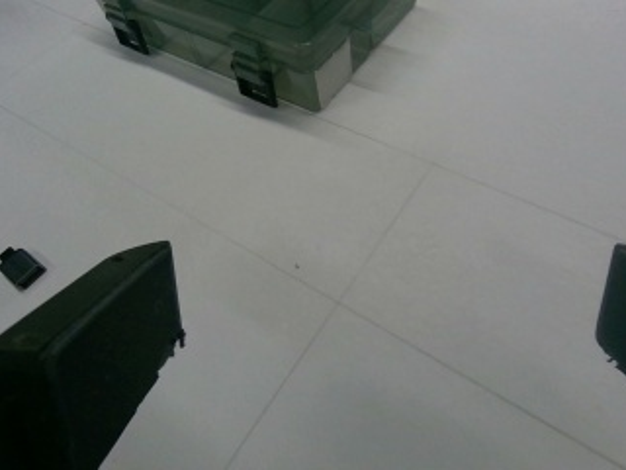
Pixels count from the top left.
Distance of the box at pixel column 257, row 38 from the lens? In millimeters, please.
230
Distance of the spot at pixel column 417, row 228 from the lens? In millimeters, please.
208
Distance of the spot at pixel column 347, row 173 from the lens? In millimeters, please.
232
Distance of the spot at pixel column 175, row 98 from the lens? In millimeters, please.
287
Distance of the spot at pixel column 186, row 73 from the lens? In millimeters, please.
299
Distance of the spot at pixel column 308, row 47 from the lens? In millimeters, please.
218
